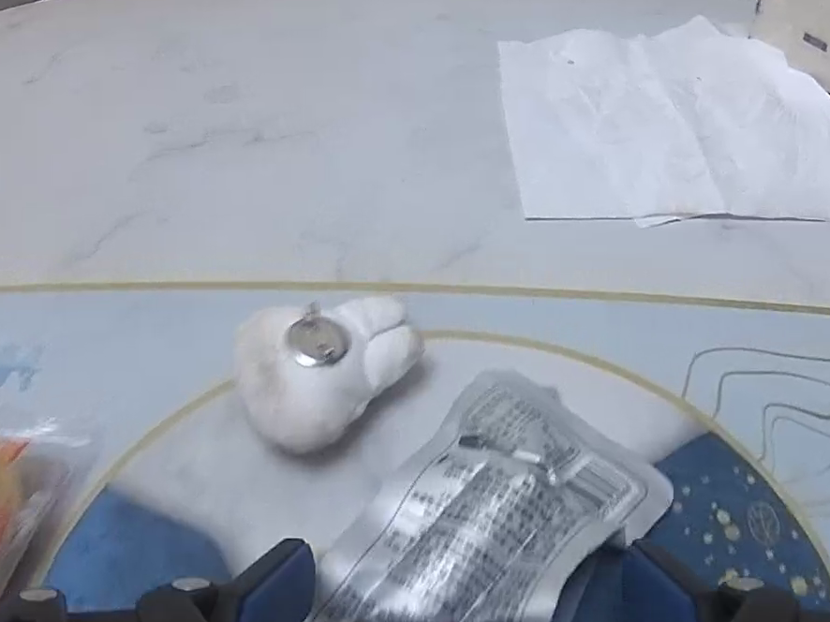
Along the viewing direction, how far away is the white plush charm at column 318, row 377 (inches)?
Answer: about 7.6in
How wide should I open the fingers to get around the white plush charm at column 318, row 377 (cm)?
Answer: about 5.4cm
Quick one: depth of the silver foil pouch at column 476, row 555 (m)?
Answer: about 0.174m
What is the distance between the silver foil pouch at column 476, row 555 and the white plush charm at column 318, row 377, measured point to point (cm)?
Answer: about 6.6cm
